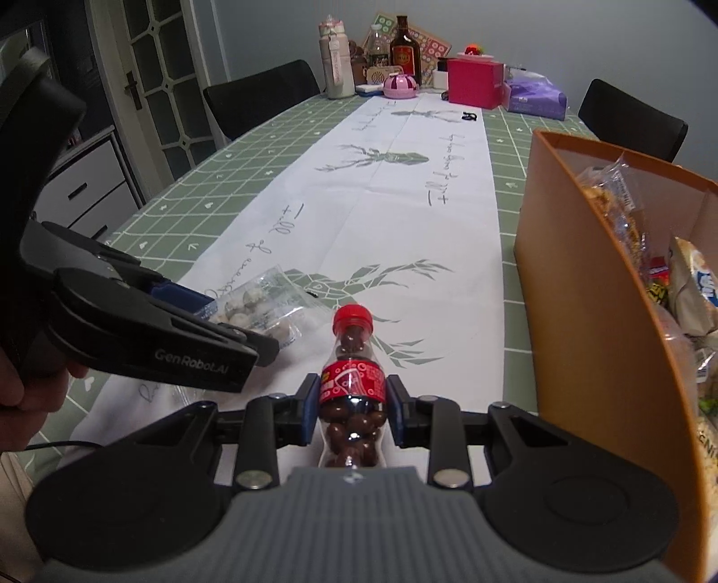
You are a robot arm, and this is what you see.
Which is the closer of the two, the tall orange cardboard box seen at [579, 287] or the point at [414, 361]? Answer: The tall orange cardboard box seen at [579, 287].
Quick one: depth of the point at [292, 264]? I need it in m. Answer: 0.298 m.
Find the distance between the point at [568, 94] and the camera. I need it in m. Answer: 0.759 m.
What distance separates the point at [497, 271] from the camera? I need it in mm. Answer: 265 mm.
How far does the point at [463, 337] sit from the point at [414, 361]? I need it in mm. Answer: 40 mm.
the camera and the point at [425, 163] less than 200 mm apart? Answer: No.
